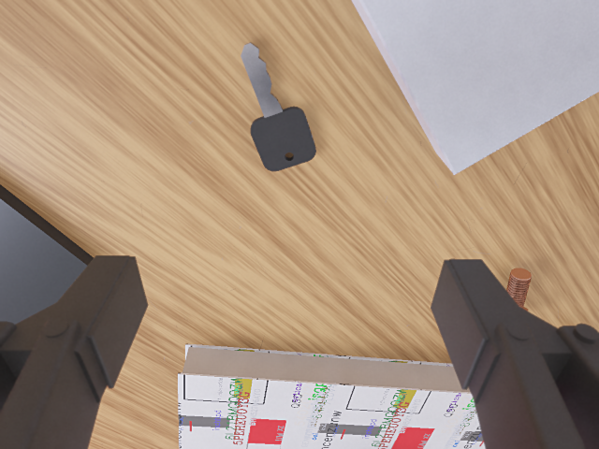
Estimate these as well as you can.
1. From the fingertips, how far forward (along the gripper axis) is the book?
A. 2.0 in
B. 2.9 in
A
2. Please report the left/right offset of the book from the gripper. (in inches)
right 0.6 in
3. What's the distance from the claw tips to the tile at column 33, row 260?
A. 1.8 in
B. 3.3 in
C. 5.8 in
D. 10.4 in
C
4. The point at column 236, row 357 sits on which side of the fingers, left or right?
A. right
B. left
B
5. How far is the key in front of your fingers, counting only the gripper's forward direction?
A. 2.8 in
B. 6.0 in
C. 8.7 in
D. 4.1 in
A
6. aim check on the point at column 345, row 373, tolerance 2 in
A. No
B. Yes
A
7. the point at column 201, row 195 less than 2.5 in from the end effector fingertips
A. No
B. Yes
A
